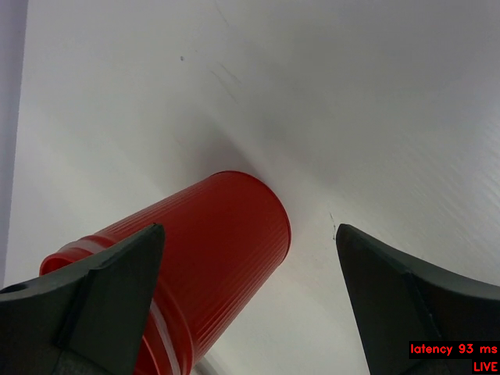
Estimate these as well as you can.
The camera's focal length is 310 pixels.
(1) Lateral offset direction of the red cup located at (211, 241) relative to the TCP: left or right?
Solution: left
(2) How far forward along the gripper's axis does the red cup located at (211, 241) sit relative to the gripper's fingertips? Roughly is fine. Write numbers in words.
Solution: eighteen millimetres
